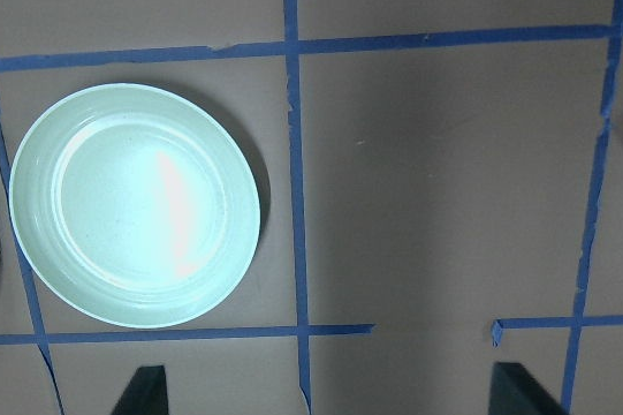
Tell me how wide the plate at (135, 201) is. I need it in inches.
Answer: Roughly 7.8 in
